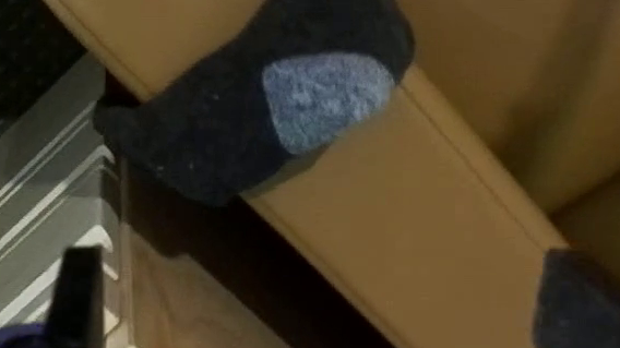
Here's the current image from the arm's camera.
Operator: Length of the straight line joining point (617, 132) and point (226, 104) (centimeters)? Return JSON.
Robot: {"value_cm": 52.8}
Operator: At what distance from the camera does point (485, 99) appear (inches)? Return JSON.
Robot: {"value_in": 29.0}
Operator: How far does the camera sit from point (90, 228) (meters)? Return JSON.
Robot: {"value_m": 0.470}
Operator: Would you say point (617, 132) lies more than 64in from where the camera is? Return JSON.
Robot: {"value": false}
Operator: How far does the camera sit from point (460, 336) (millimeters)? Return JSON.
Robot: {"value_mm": 477}
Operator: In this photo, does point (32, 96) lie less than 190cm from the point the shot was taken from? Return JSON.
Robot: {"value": true}
